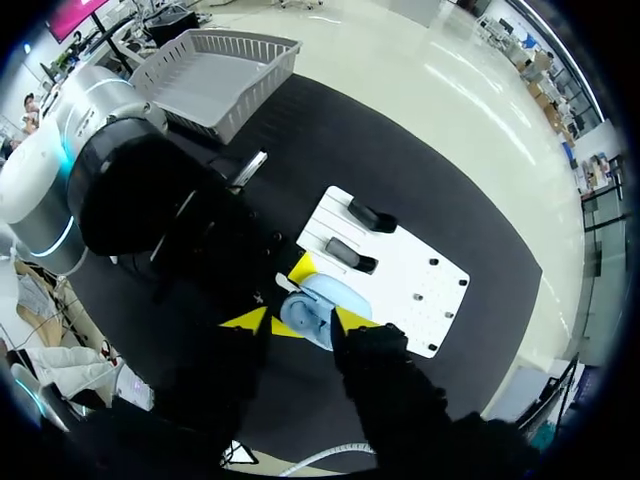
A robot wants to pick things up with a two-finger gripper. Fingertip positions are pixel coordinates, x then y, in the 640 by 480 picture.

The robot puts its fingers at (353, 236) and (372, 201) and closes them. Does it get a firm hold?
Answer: Yes

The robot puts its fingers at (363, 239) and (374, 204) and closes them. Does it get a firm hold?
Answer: Yes

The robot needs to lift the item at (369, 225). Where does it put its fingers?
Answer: [[360, 234], [372, 206]]

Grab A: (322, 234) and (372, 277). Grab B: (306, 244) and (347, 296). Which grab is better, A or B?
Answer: A

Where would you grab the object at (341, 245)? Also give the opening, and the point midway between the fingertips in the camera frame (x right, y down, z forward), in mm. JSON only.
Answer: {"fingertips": [[339, 270], [354, 243]], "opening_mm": 42, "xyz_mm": [52, 31, 276]}

